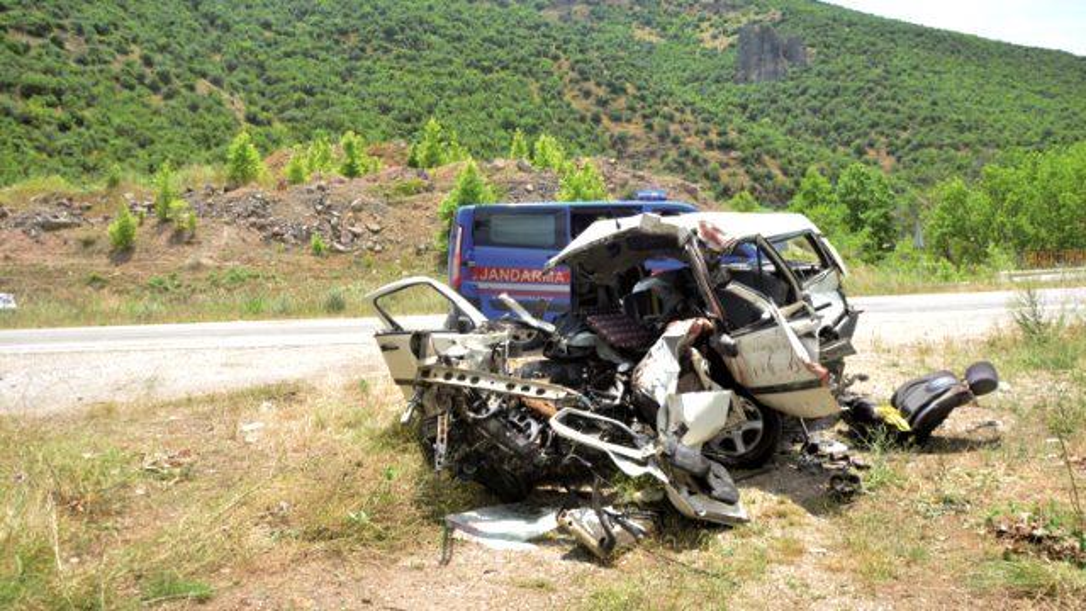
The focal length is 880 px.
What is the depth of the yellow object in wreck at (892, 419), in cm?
692.8
